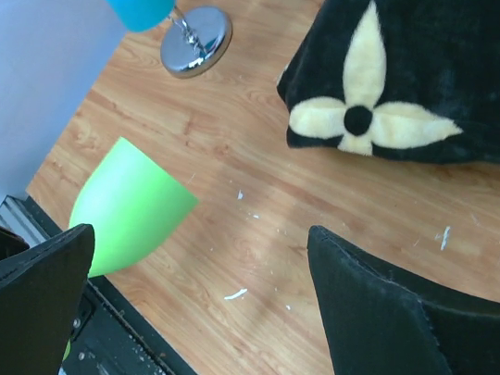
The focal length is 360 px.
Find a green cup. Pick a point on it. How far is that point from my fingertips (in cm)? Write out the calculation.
Where the fingertips would meet: pixel (199, 234), depth: about 14.9 cm
Green cup: pixel (134, 206), depth: about 26.1 cm
Ahead = object depth - fingertip depth = 26.1 - 14.9 = 11.2 cm
Right of the fingertips: about -5.2 cm
Down from the fingertips: about -0.6 cm
Total distance = sqrt(ahead^2 + right^2 + down^2) = sqrt(11.2^2 + (-5.2)^2 + (-0.6)^2) = 12.4 cm
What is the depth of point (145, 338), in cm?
52.5
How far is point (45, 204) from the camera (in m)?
0.738
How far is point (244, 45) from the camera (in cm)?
61.5
